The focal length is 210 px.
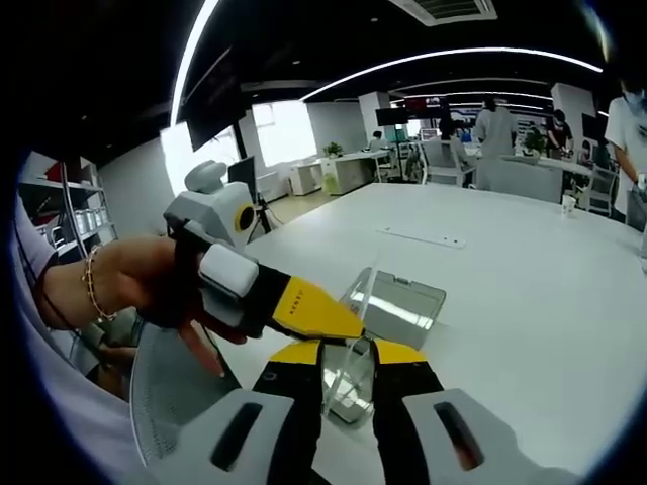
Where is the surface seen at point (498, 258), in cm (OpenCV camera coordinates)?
(40.2, 3.1, 42.9)

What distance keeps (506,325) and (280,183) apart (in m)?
5.19

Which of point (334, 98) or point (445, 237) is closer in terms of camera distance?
point (445, 237)

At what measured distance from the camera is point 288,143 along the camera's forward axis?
15.651 feet

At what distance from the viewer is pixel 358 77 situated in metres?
4.13

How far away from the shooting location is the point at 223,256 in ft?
0.33

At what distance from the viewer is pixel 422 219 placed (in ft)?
2.35

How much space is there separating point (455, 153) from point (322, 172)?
2898 millimetres

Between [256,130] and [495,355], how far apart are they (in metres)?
5.37

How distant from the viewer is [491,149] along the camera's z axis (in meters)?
1.68

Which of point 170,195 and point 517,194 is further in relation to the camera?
point 170,195

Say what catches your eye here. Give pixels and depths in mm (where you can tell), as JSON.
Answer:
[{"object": "fixture", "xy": [392, 308], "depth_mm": 320}, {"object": "clear divider", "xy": [369, 291]}]

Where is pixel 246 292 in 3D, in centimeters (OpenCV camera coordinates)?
(-4.8, 2.4, 9.9)

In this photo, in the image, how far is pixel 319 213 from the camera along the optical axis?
1.00 metres

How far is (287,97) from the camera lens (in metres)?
4.47

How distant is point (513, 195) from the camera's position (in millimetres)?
773

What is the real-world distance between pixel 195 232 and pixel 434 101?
10.245 feet

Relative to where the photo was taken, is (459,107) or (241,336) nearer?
(241,336)
